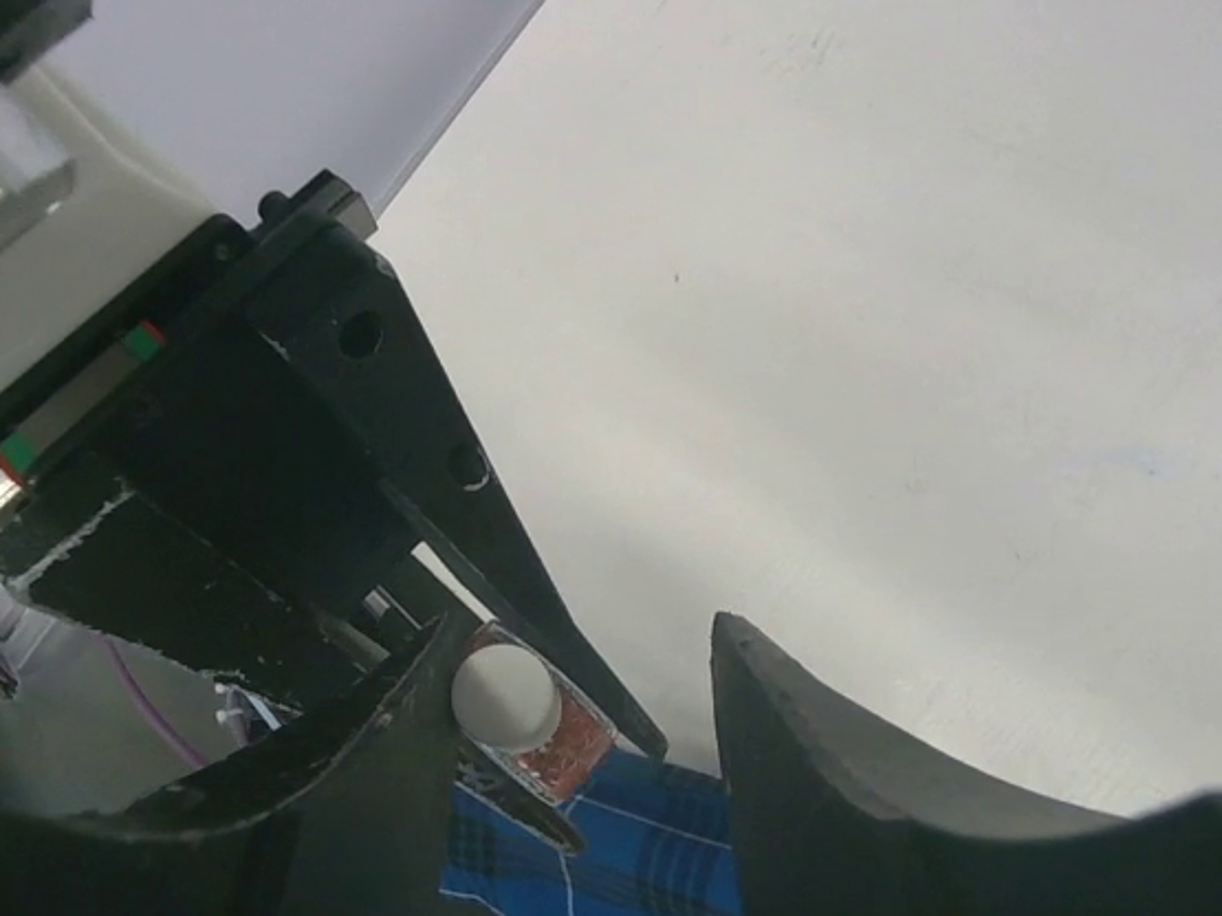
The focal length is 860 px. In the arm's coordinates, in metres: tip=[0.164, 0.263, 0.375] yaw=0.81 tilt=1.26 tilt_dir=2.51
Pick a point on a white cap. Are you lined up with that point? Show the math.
White cap: pixel (507, 701)
Where the gripper would land if lowered vertically: (857, 774)
Gap right in the picture ≈ -0.008 m
Gap up in the picture ≈ -0.013 m, ignoring height (the point only appears above the landing spot because of the viewpoint)
Picture right, in the arm's axes = (cos(yaw), sin(yaw)) = (cos(0.81), sin(0.81)) = (0.689, 0.724)
Picture up, in the arm's axes = (-sin(yaw), cos(yaw)) = (-0.724, 0.689)
Move = gap right × picture right + gap up × picture up = -0.008 × (0.689, 0.724) + (-0.013) × (-0.724, 0.689) = (0.004, -0.015) m
New position = tip + move = (0.164, 0.263) + (0.004, -0.015) = (0.168, 0.248) m
Length of the move = √(0.004² + (-0.015)²) = 0.016 m
Lined up (within 0.02 m)? 0.016 < 0.02, so yes
